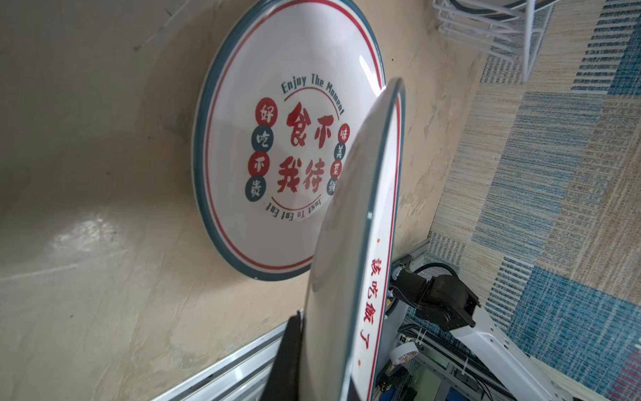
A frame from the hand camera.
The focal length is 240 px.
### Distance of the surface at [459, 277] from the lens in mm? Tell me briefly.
The camera sees the surface at [459, 277] at a depth of 735 millimeters.

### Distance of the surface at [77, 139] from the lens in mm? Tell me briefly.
The camera sees the surface at [77, 139] at a depth of 95 millimeters.

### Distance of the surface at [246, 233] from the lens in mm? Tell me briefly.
The camera sees the surface at [246, 233] at a depth of 161 millimeters.

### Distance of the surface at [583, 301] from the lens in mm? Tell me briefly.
The camera sees the surface at [583, 301] at a depth of 580 millimeters.

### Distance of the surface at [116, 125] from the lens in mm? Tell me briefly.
The camera sees the surface at [116, 125] at a depth of 103 millimeters.

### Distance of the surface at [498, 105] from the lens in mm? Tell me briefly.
The camera sees the surface at [498, 105] at a depth of 668 millimeters.

